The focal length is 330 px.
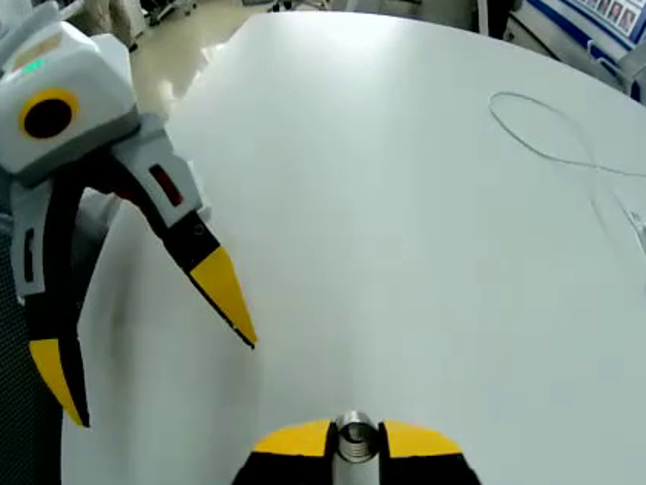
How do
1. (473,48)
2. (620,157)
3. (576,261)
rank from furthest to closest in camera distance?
(473,48) → (620,157) → (576,261)

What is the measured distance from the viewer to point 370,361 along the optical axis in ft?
0.65

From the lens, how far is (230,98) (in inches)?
14.08

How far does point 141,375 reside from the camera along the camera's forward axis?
0.624ft

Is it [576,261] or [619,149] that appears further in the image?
[619,149]

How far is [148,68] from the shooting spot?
2.05 meters

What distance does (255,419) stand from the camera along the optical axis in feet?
0.58

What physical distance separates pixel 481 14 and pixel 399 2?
1.86m

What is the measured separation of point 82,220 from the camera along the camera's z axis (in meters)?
0.24

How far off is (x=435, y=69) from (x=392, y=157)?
0.23 m

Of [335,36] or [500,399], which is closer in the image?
[500,399]

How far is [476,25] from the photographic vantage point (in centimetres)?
184.9

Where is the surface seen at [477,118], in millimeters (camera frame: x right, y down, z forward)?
(184, -155, 342)

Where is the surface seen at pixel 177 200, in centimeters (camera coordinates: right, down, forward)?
(-6.9, -2.1, 14.2)

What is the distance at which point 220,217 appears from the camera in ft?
0.85

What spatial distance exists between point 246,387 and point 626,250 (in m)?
0.40

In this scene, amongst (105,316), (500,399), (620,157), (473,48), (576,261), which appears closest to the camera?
(500,399)

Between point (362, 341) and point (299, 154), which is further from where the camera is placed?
point (299, 154)

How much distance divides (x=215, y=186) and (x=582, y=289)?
0.35 metres

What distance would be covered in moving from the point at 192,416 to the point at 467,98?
0.45m

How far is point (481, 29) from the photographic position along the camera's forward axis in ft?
5.02

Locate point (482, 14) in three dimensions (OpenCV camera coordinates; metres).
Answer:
(0.911, -1.434, 1.440)

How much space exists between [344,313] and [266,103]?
0.859 ft
